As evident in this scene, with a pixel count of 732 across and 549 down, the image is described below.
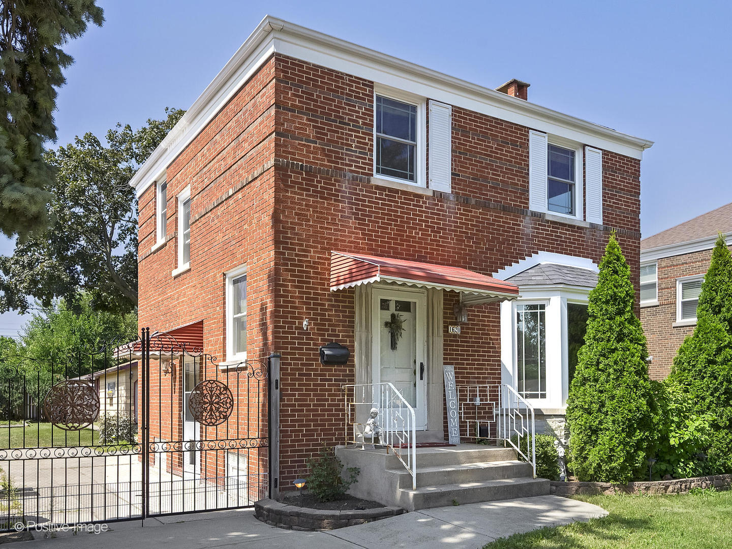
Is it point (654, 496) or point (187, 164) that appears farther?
point (187, 164)

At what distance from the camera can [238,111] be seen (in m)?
10.9

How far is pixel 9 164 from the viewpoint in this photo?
704 centimetres

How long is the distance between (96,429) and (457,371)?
58.8 ft

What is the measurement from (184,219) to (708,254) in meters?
15.9

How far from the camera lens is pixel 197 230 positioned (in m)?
12.6

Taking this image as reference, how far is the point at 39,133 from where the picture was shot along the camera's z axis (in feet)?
25.9

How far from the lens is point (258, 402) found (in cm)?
912

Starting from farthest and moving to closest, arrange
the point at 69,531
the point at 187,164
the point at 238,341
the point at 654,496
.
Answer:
1. the point at 187,164
2. the point at 238,341
3. the point at 654,496
4. the point at 69,531

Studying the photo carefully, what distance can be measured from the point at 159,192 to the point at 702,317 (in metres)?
11.9

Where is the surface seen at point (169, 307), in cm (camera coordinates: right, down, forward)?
(-427, 71, 1444)

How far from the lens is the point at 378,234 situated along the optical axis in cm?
1041

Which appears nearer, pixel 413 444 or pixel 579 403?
pixel 413 444

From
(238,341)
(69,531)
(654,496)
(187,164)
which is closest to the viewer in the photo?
(69,531)

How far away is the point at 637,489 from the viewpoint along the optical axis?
9414mm

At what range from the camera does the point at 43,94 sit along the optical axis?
25.6ft

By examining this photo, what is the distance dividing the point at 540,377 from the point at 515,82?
584 centimetres

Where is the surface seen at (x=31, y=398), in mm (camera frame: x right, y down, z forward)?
(-4399, 1636, 8734)

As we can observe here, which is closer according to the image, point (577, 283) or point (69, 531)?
point (69, 531)

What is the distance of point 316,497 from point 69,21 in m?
6.58

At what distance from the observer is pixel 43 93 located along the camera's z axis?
7828 mm

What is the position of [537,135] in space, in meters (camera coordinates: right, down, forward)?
(3.24, -2.62, 12.52)

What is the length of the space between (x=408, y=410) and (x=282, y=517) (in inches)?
79.5
